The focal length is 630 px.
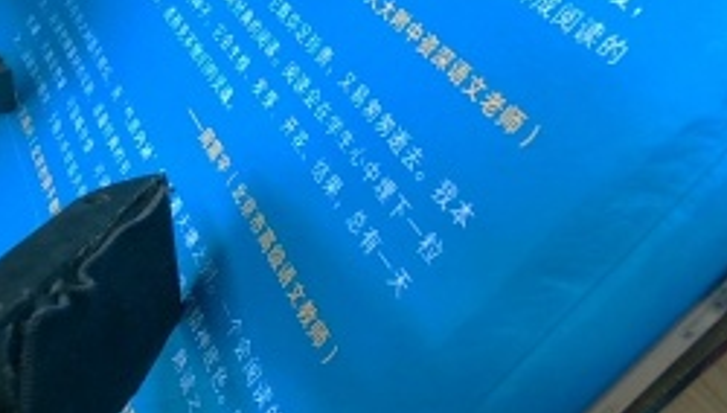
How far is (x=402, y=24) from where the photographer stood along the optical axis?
82 millimetres

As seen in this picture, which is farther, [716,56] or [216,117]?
[216,117]

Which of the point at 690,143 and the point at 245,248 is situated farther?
the point at 245,248

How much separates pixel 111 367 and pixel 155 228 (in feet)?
0.057

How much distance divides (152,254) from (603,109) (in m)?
0.057

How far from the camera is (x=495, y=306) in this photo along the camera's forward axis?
0.215 ft

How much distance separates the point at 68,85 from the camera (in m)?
0.138

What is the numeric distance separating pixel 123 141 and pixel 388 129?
5.7 centimetres

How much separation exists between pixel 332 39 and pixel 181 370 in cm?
5.0

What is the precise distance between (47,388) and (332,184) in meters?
0.038

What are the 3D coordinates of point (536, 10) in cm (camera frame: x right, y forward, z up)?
(2.0, 7.1, 2.3)

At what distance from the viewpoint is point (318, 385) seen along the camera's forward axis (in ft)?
0.249

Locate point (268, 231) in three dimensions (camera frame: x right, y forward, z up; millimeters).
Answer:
(-13, 87, -3)

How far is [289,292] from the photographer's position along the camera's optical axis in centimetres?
8.2

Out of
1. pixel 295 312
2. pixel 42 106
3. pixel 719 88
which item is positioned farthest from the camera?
pixel 42 106

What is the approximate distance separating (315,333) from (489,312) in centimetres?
2.3

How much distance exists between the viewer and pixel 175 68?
4.31 inches

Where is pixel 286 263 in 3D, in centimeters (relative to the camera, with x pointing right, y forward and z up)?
(-1.0, 8.3, -0.7)

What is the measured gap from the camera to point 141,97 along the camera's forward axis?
11.5cm

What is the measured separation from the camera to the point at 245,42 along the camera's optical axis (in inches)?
3.94

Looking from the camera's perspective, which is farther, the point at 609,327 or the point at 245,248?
the point at 245,248

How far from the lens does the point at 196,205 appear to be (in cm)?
9.7

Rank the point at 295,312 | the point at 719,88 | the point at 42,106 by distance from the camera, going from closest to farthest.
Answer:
the point at 719,88 → the point at 295,312 → the point at 42,106
